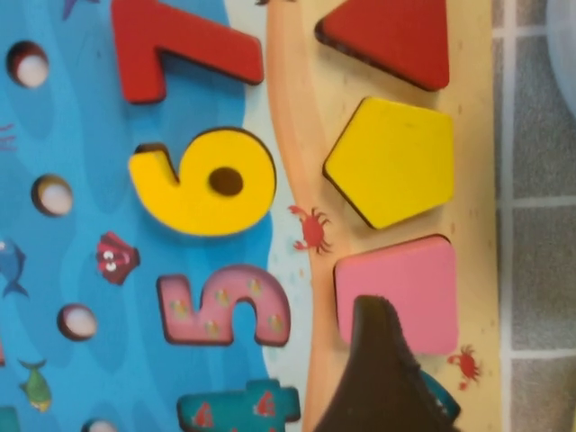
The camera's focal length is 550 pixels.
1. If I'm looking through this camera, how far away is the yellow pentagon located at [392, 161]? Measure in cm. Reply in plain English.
I'd say 14.7 centimetres.
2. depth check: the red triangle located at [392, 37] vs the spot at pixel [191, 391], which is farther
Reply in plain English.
The spot at pixel [191, 391], I'd say.
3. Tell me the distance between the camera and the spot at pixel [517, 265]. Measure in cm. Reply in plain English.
16.2 centimetres from the camera.
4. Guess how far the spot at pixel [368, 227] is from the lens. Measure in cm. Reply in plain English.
Approximately 15.8 centimetres.
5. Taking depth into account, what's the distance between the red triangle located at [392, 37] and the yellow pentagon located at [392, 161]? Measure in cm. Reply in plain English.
It comes to 3.2 centimetres.
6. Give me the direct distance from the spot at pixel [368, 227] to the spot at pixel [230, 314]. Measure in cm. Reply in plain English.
It's about 4.9 centimetres.
